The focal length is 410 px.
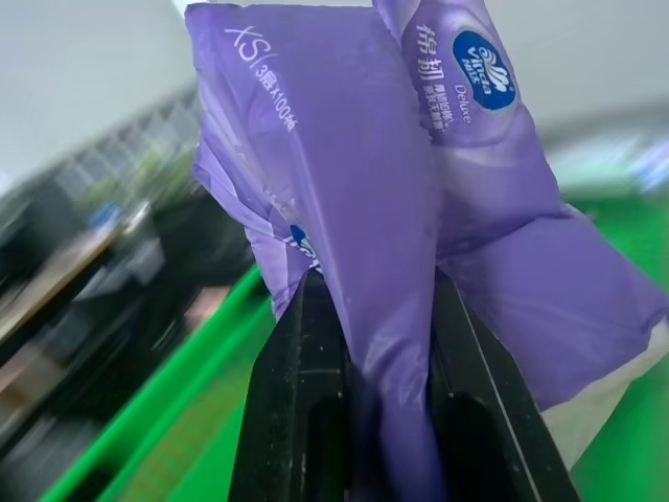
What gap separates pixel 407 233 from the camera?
0.220 feet

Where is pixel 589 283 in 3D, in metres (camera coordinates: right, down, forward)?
(0.060, 0.008, 0.097)

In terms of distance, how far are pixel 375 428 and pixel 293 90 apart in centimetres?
5.7

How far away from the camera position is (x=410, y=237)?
0.220ft

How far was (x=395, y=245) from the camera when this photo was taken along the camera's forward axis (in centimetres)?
6.6

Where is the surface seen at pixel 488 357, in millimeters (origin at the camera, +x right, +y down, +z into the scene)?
(23, 16, 61)

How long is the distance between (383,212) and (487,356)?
27mm

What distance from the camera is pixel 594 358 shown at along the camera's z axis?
8.8 centimetres

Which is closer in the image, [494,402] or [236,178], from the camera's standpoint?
[494,402]

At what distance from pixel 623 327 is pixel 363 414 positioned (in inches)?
2.70

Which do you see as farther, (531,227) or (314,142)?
(531,227)

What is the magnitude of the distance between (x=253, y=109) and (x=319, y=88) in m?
0.012

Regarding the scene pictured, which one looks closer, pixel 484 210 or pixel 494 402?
pixel 494 402

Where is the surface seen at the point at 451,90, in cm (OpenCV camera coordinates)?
(2.9, -4.1, 10.4)

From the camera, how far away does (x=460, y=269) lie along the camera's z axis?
0.100 metres

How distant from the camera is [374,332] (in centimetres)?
6.2

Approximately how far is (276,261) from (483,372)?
5.7 centimetres

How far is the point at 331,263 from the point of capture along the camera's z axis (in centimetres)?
6.4

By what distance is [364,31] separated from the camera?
8.4cm

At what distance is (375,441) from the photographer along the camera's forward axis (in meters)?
0.062
